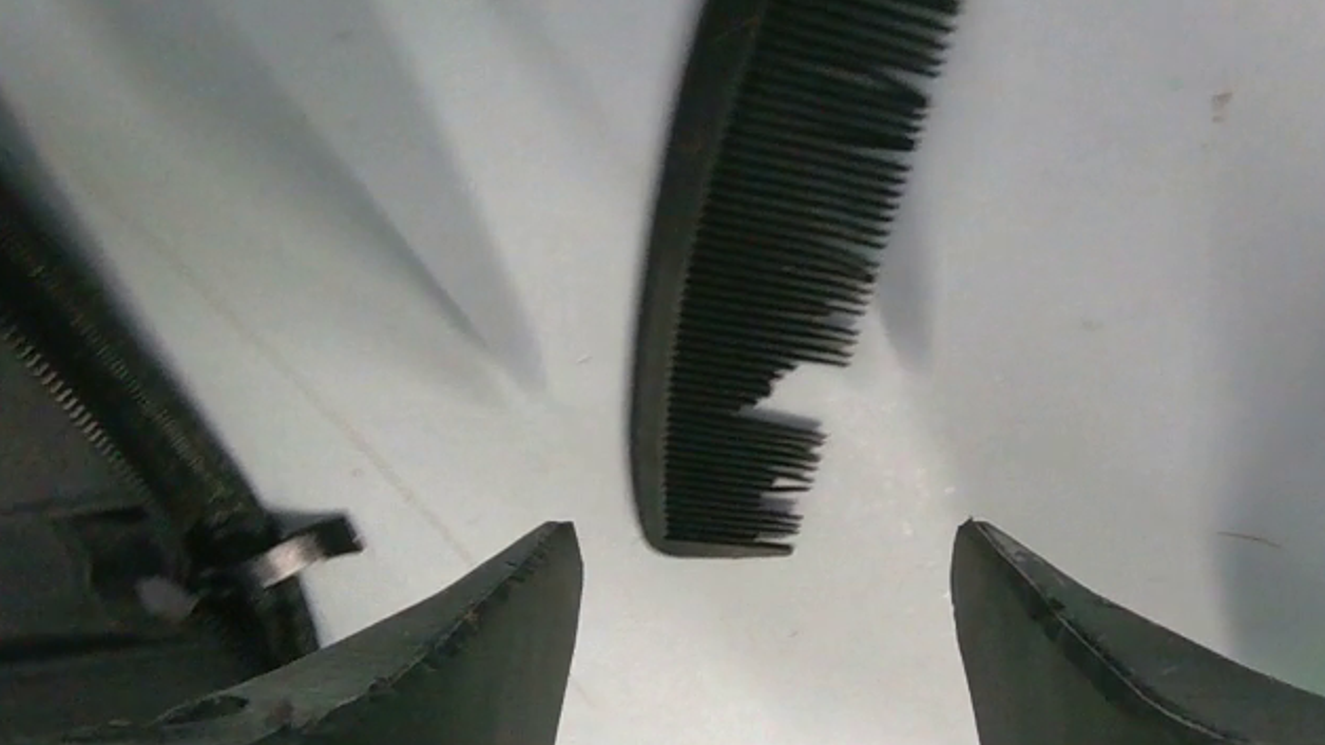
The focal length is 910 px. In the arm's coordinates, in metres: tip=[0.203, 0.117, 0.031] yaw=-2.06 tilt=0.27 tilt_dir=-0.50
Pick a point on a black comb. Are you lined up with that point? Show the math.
Black comb: at (832, 1)
Where the gripper would land: (766, 456)
Offset right in the picture ≈ 0.009 m
Offset up in the picture ≈ 0.079 m
Picture right, in the arm's axes = (cos(yaw), sin(yaw)) = (cos(-2.06), sin(-2.06)) = (-0.470, -0.883)
Picture up, in the arm's axes = (-sin(yaw), cos(yaw)) = (0.883, -0.470)
Move = offset right · picture right + offset up · picture up = 0.009 · (-0.470, -0.883) + 0.079 · (0.883, -0.470) = (0.066, -0.045) m
New position = tip + move = (0.203, 0.117) + (0.066, -0.045) = (0.269, 0.072) m
Distance to move = √(0.066² + (-0.045)²) = 0.080 m
Lined up (within 0.02 m)? 0.080 ≥ 0.02, so no
